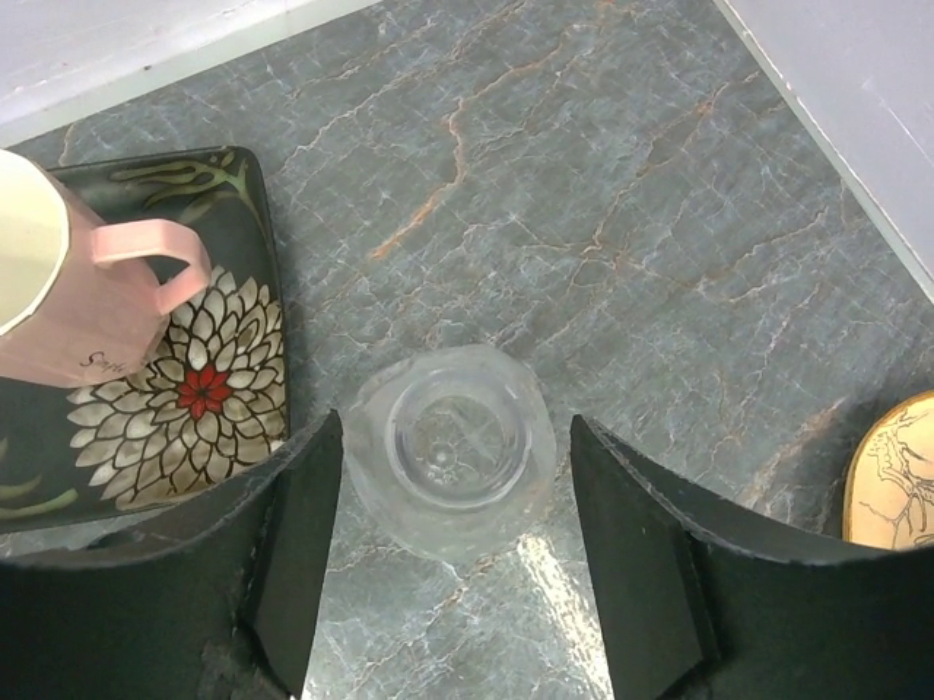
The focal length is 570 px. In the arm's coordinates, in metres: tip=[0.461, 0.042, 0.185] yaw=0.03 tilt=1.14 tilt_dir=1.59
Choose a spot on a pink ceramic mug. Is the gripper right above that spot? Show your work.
Pink ceramic mug: at (85, 309)
Spot straight below the gripper: (457, 473)
Offset right in the picture ≈ -0.148 m
Offset up in the picture ≈ 0.059 m
Picture right, in the arm's axes = (cos(yaw), sin(yaw)) = (cos(0.03), sin(0.03)) = (1.000, 0.030)
Picture up, in the arm's axes = (-sin(yaw), cos(yaw)) = (-0.030, 1.000)
Move = offset right * picture right + offset up * picture up = -0.148 * (1.000, 0.030) + 0.059 * (-0.030, 1.000) = (-0.150, 0.055) m
Goal = tip + move = (0.461, 0.042) + (-0.150, 0.055) = (0.311, 0.097) m
Length of the move = sqrt((-0.150)^2 + 0.055^2) = 0.160 m
Lined up (within 0.02 m)? 0.160 >= 0.02, so no
